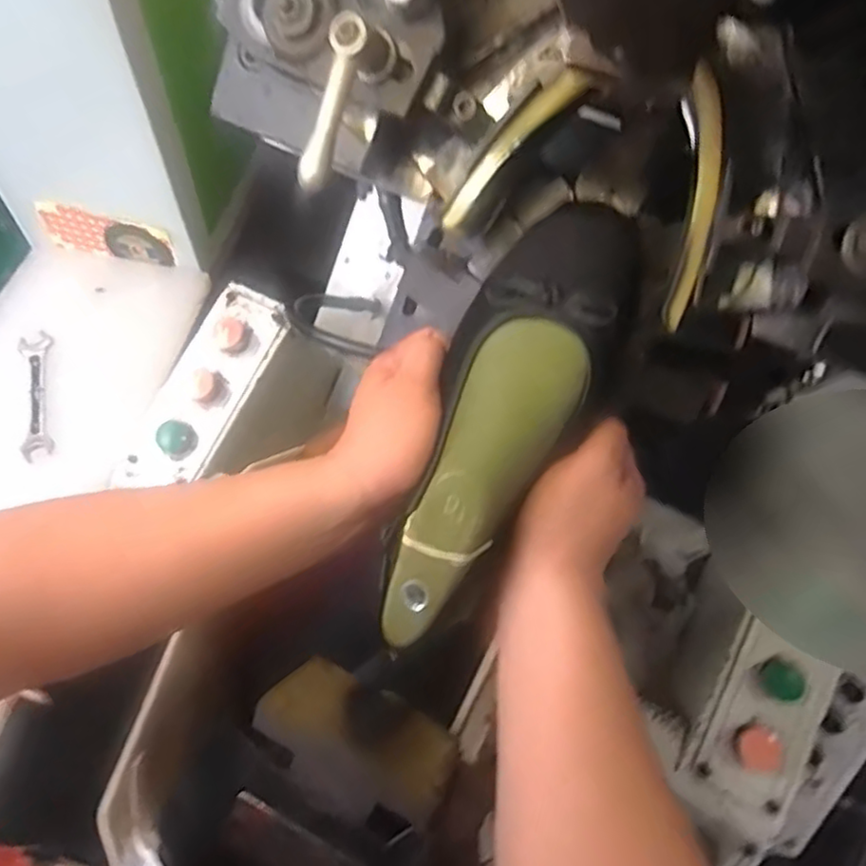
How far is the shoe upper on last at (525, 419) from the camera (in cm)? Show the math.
Edge pixels: (627, 215), (382, 637)
Real span across the view: about 27.4 cm
Span in pixels = sqrt((627 - 382)^2 + (637 - 215)^2) = 488 px
Focal length: about 660 px
Depth = focal length * real span / span in pixels = 660 * 27.4 / 488 = 37.1 cm
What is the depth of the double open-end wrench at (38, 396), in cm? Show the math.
Edge pixels: (35, 335), (36, 453)
Real span across the view: about 13.6 cm
Span in pixels = sqrt((36 - 35)^2 + (453 - 335)^2) = 118 px
Depth = focal length * real span / span in pixels = 660 * 13.6 / 118 = 76.1 cm
